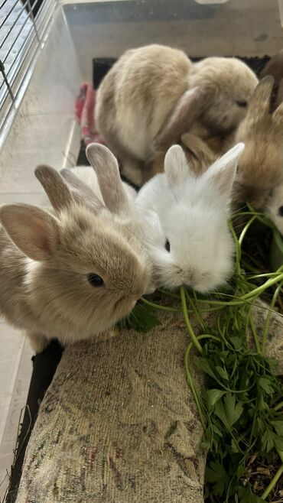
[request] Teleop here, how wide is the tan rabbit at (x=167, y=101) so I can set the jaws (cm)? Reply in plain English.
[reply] It's about 15.2 centimetres across.
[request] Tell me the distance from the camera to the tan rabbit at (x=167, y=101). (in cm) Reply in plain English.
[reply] About 89.0 centimetres.
